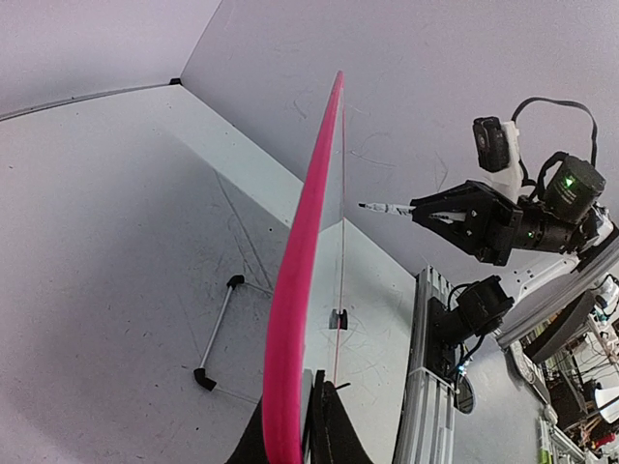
Operator: What's the distance to the spot at <504, 50> from the camera position?
A: 73.3 centimetres
B: 110.7 centimetres
C: 167.1 centimetres
D: 48.6 centimetres
Robot: D
Operator: How far does the spot at <188, 89> lie from the point of view of this shot?
A: 74.0 centimetres
B: 30.8 centimetres
C: 19.9 centimetres
D: 47.7 centimetres
Robot: A
Operator: Of the two, the spot at <153, 418> and the spot at <299, 61>, which one is farther back?
A: the spot at <299, 61>
B: the spot at <153, 418>
Robot: A
Operator: Can you tell how far the spot at <424, 444> is from the camera?
A: 36.4 centimetres
B: 386.5 centimetres
C: 175.9 centimetres
D: 80.0 centimetres
Robot: A
Operator: Which sits closer to the camera, the spot at <331, 390> or the spot at <219, 185>, in this frame?
A: the spot at <219, 185>
B: the spot at <331, 390>
Robot: B
Operator: Between the spot at <331, 390> and the spot at <504, 50>, how far is it?
A: 124.6 centimetres
B: 67.1 centimetres
C: 36.2 centimetres
Robot: B
Operator: Determine the distance from the spot at <153, 418> to the spot at <424, 444>.
A: 35.2 centimetres
B: 49.3 centimetres
C: 69.0 centimetres
Robot: A
